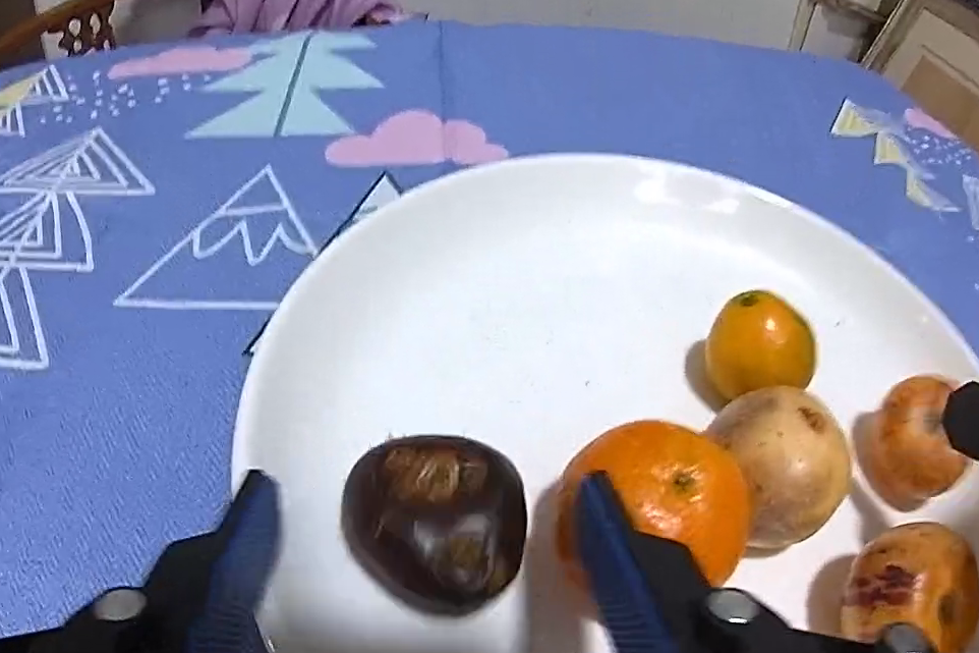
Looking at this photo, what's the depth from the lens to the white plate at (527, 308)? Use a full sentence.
Relative to the camera, the white plate at (527, 308) sits at a depth of 21.3 centimeters.
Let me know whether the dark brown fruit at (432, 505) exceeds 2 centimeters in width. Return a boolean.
True
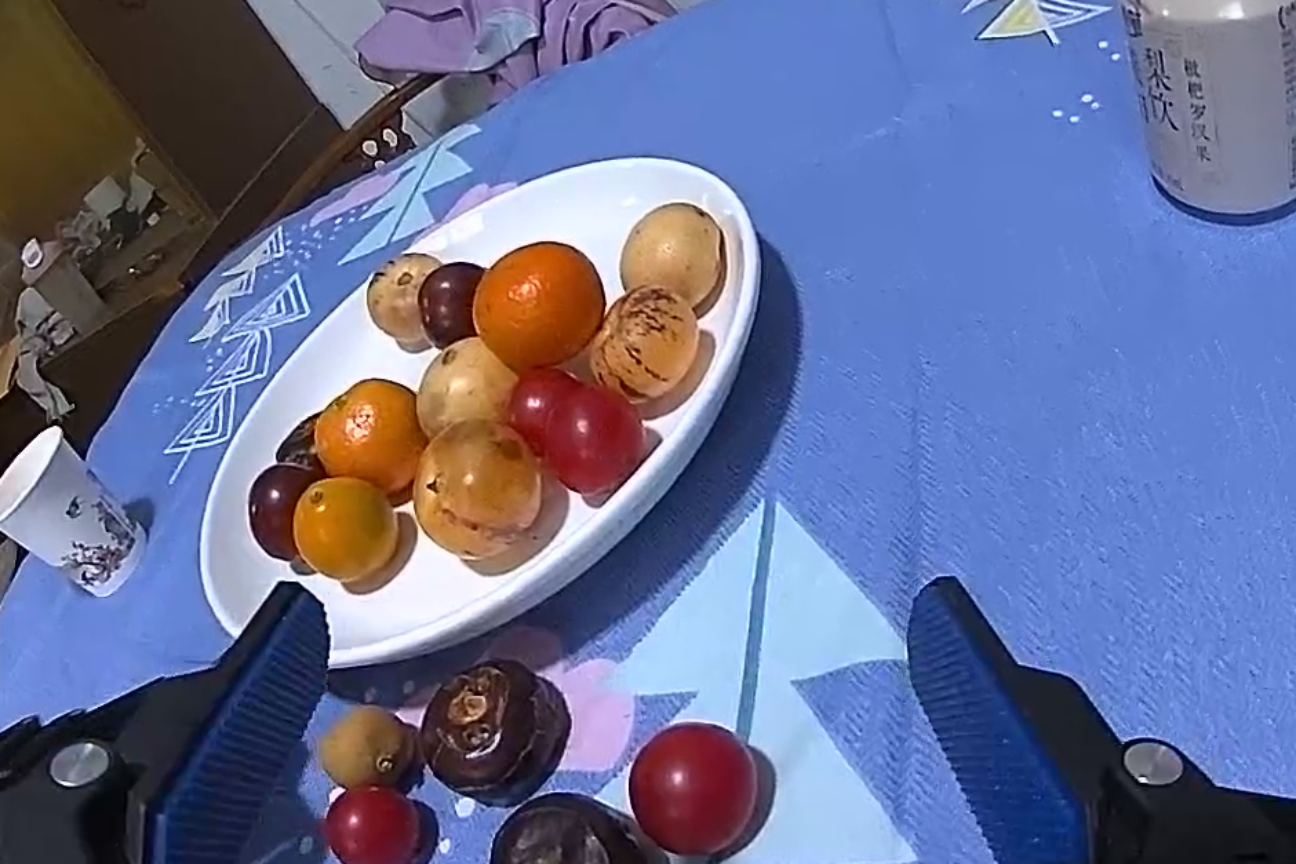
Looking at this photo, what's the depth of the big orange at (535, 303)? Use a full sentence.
Relative to the camera, the big orange at (535, 303) sits at a depth of 28.0 centimeters.
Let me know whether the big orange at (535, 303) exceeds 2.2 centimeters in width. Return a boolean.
True
